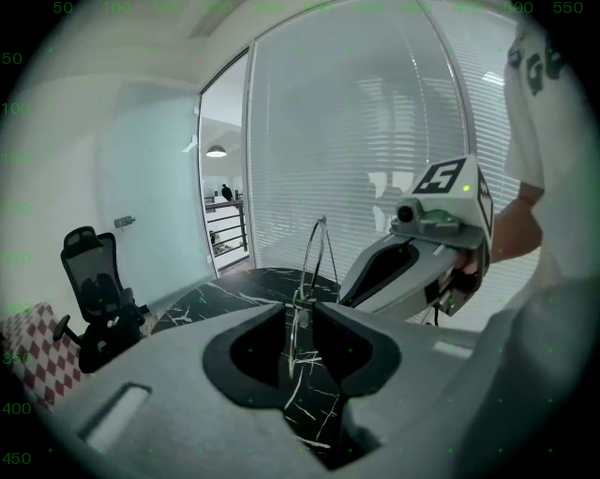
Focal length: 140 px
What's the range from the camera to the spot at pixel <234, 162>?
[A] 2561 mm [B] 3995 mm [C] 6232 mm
[A] 2561 mm

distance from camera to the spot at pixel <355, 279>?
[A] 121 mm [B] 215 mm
[A] 121 mm

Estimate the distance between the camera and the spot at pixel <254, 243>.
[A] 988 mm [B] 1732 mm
[A] 988 mm

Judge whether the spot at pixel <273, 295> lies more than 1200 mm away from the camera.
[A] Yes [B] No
[B] No

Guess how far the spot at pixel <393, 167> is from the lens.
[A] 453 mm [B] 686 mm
[A] 453 mm

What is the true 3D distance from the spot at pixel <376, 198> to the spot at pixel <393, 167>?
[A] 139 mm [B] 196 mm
[A] 139 mm

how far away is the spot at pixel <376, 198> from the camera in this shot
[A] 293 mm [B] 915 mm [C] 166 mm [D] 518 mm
[D] 518 mm

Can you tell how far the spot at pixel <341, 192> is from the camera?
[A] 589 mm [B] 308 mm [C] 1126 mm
[A] 589 mm

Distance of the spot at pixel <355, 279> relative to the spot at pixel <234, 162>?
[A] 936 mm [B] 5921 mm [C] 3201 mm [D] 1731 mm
[C] 3201 mm

